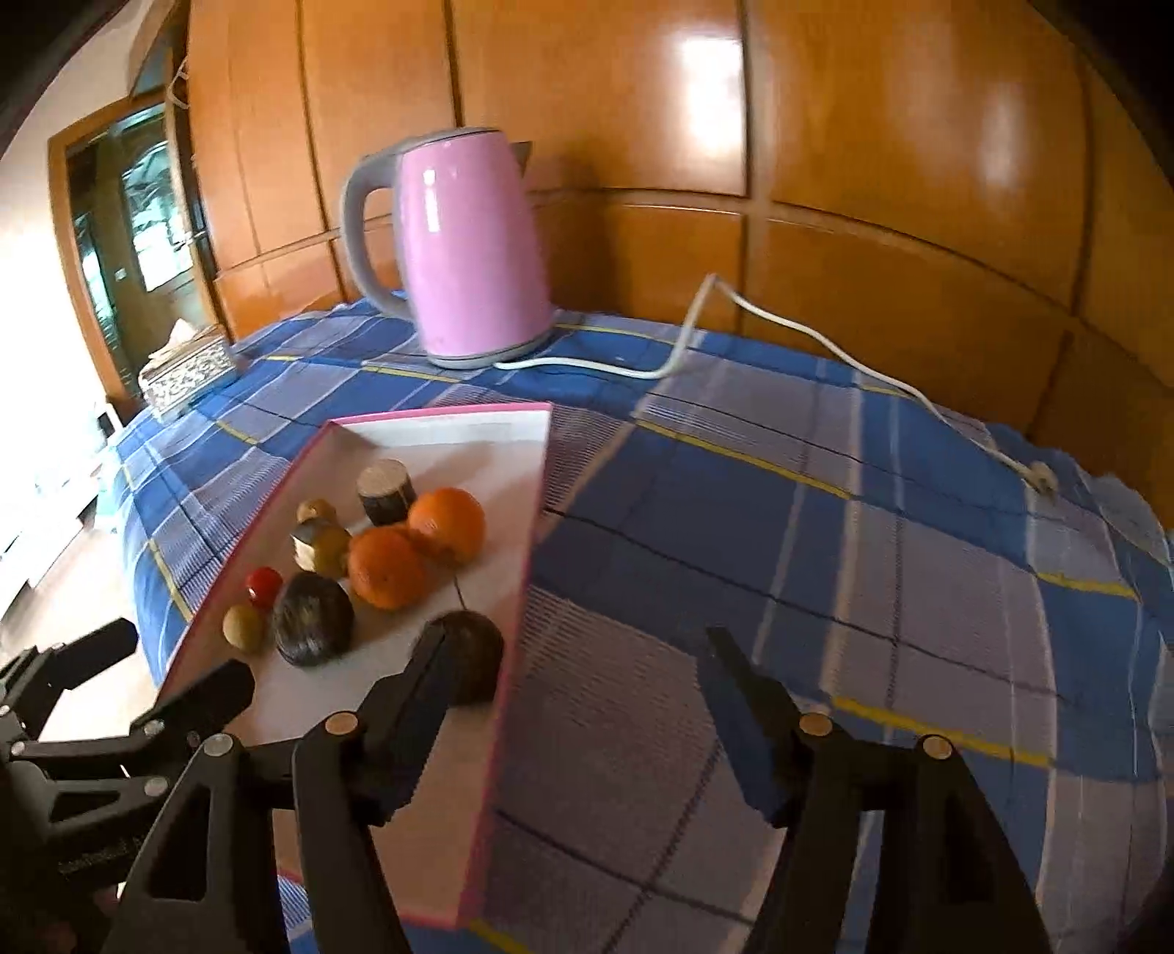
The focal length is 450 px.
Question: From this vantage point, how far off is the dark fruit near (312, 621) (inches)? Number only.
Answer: 7

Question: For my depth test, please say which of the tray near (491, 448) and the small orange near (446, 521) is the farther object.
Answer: tray

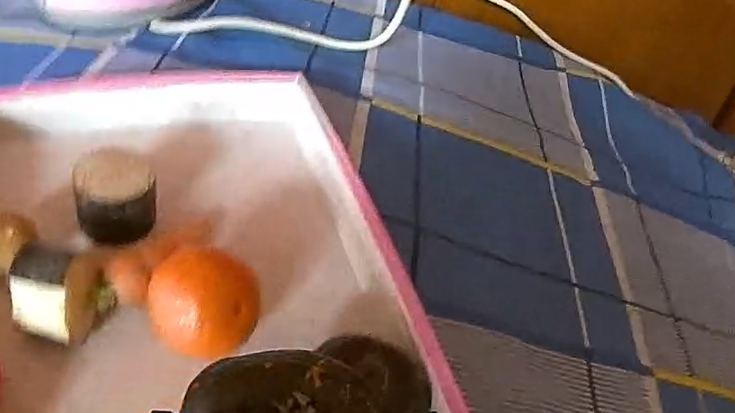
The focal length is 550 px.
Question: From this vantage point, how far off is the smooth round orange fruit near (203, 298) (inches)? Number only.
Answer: 7

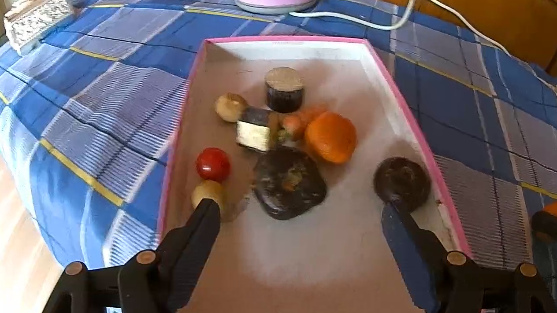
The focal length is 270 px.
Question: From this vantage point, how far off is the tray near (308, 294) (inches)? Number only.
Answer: 6

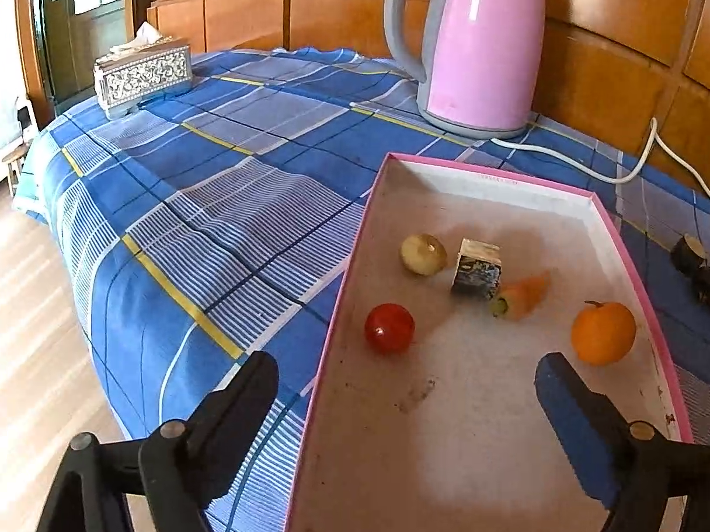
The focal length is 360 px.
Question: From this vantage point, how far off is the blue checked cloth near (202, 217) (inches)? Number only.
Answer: 10

